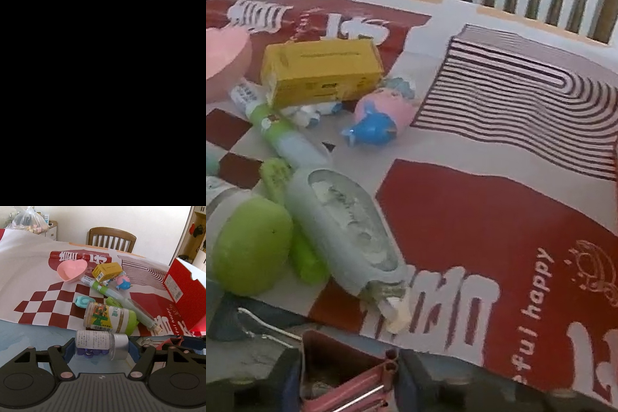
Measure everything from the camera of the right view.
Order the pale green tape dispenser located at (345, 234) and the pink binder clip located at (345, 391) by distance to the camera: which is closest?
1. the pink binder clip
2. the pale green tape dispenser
1. the pink binder clip
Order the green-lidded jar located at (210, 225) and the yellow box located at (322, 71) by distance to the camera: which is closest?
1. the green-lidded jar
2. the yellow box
1. the green-lidded jar
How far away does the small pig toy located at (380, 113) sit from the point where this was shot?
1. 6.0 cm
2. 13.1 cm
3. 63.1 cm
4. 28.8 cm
4. 28.8 cm
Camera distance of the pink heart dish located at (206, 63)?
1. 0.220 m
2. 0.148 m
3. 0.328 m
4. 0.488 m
3. 0.328 m
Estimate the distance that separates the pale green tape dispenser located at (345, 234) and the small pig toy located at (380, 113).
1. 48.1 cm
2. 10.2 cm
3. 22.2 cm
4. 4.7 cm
2. 10.2 cm
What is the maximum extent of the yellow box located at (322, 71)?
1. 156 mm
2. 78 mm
2. 78 mm
